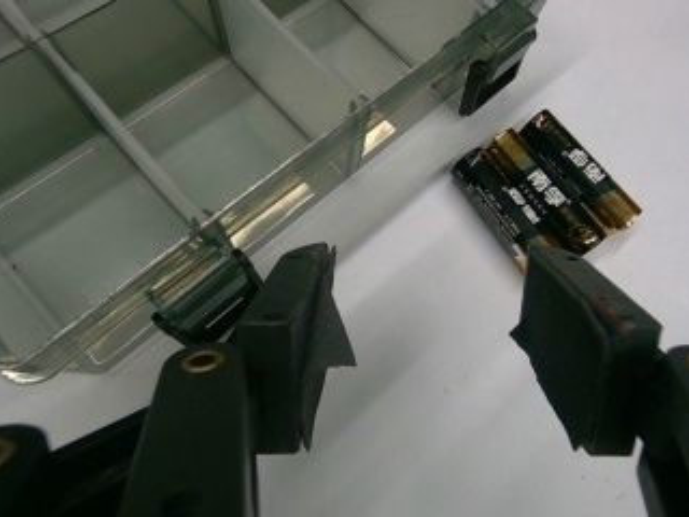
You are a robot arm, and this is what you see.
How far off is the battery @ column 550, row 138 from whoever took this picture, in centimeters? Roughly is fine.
16
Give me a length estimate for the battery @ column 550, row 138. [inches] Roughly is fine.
2
